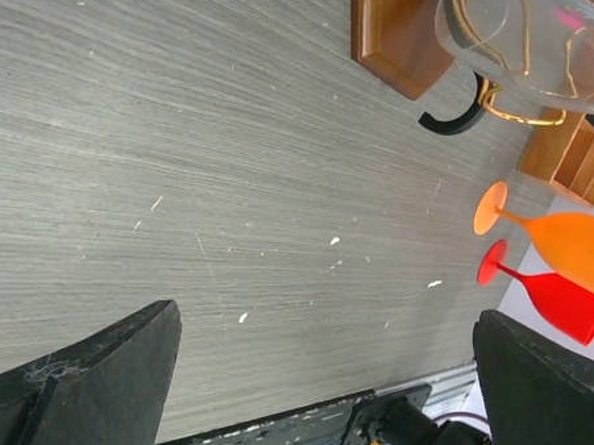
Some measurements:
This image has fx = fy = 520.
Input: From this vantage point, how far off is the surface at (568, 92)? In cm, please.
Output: About 24.3 cm.
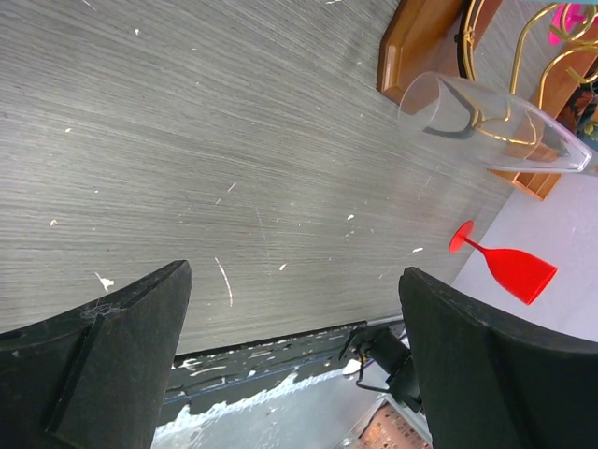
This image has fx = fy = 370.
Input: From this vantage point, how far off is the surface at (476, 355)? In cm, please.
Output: About 8.5 cm.
